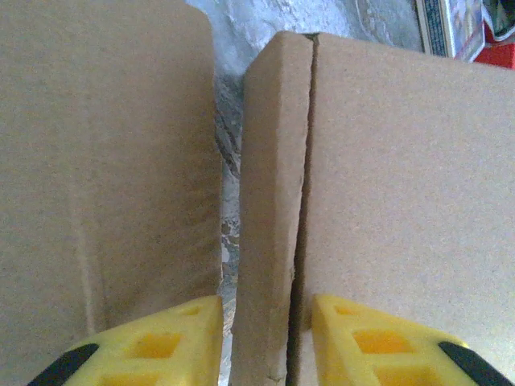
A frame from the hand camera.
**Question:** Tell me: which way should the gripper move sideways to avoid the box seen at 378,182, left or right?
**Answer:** left

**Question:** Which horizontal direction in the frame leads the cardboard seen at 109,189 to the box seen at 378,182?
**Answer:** right

